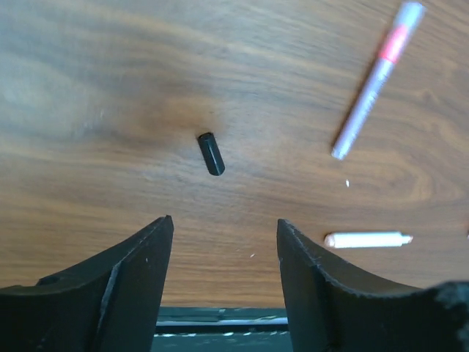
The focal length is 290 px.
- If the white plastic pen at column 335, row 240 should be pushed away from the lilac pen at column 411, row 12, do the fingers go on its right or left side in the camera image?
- Right
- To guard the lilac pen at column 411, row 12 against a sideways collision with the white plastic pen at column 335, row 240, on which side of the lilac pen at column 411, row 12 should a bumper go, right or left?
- Left
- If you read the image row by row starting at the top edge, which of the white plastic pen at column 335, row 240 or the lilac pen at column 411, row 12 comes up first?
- The lilac pen
